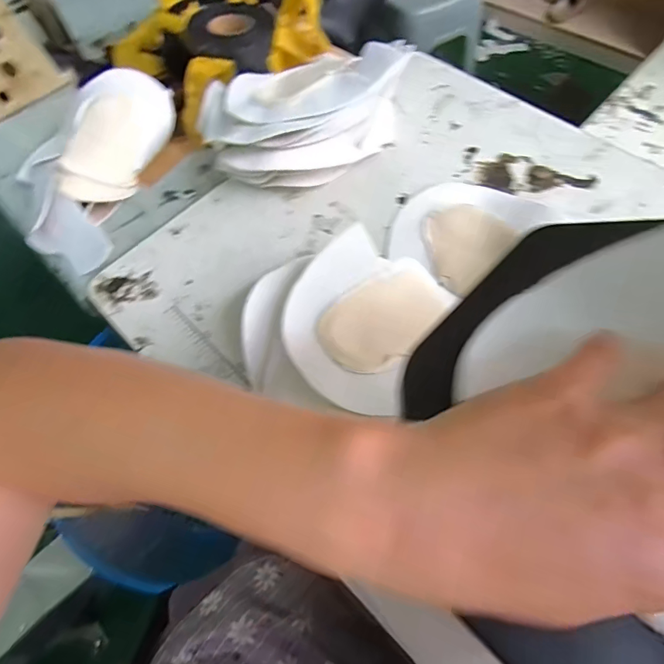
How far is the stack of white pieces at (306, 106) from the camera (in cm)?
48.0
